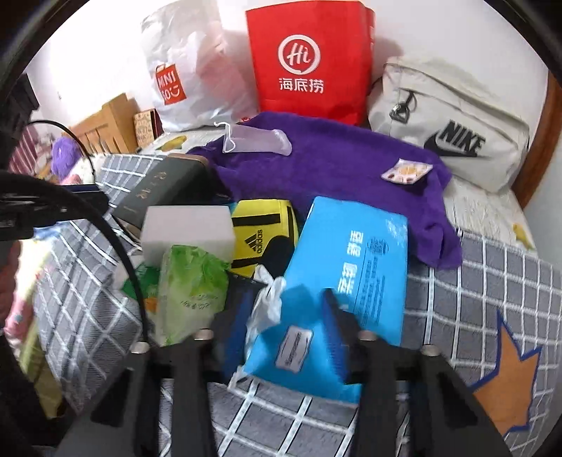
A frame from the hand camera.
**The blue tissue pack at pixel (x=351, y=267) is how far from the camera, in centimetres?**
13.8 centimetres, roughly.

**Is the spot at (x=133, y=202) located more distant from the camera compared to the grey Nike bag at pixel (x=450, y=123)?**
no

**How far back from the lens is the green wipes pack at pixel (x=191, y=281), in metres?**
It's 0.138 metres away.

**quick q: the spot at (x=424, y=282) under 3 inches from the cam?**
no

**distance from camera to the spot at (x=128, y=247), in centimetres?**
Somewhere near 23.2 centimetres.

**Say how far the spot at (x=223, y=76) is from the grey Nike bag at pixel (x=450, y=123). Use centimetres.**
Estimated: 43.7 centimetres.

